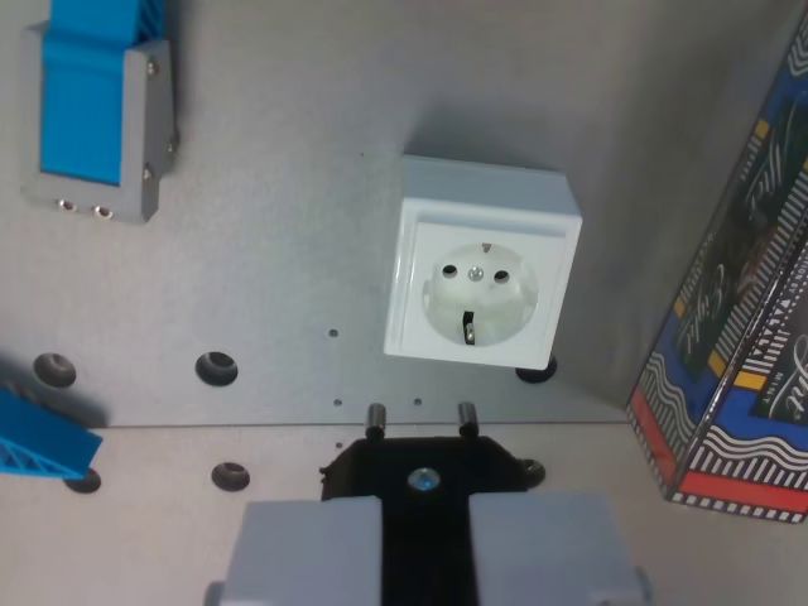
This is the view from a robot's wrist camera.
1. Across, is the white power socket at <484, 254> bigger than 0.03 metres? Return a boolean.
true
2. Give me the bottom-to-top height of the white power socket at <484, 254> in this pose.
around 0.050 metres
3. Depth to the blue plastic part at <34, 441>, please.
around 0.318 metres
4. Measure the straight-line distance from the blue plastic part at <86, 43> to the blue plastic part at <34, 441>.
around 0.169 metres
